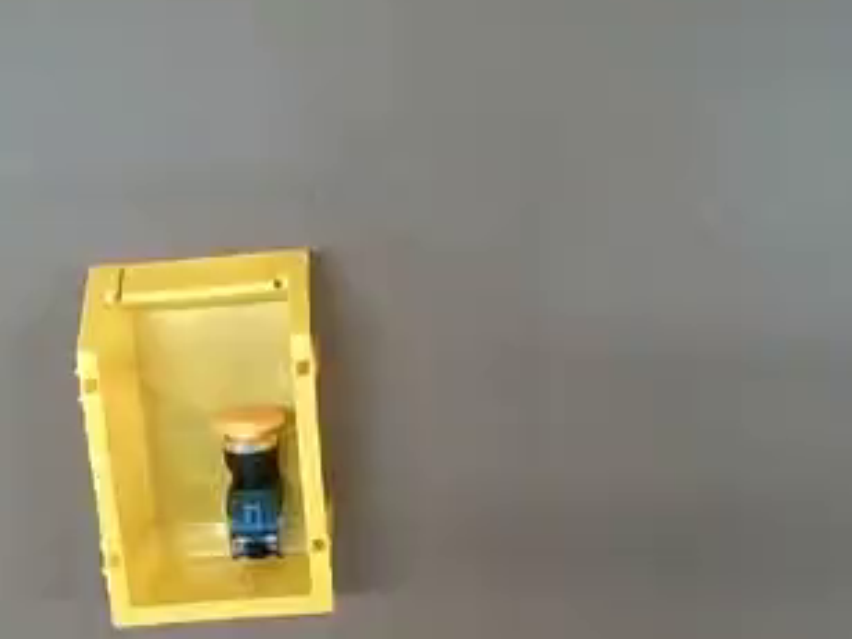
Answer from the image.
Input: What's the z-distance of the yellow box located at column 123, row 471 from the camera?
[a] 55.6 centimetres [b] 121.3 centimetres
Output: a
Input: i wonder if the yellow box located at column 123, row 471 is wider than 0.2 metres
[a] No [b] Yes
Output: a
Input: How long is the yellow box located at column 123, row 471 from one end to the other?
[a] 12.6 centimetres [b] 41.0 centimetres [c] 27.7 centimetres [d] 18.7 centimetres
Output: d
